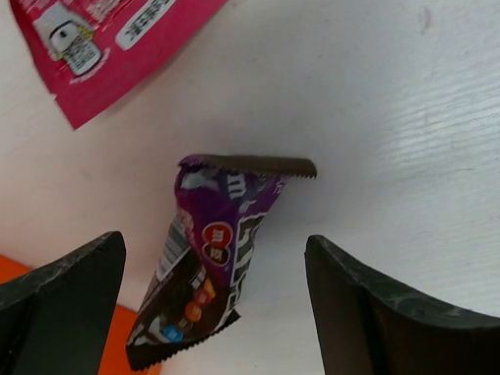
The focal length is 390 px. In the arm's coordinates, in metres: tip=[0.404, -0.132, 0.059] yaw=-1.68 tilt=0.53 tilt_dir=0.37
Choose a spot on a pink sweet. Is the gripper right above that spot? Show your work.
Pink sweet: pixel (106, 9)
Going straight down, the gripper lands at: (213, 242)
Offset right in the picture: about -0.049 m
Offset up in the picture: about 0.083 m
Picture right, in the arm's axes = (cos(yaw), sin(yaw)) = (cos(-1.68), sin(-1.68)) = (-0.109, -0.994)
Picture up, in the arm's axes = (-sin(yaw), cos(yaw)) = (0.994, -0.109)
Move = offset right * picture right + offset up * picture up = -0.049 * (-0.109, -0.994) + 0.083 * (0.994, -0.109) = (0.088, 0.040) m
Target = tip + move = (0.404, -0.132) + (0.088, 0.040) = (0.492, -0.092) m
Distance to move = sqrt(0.088^2 + 0.040^2) = 0.097 m
Lined up (within 0.02 m)? 0.097 >= 0.02, so no
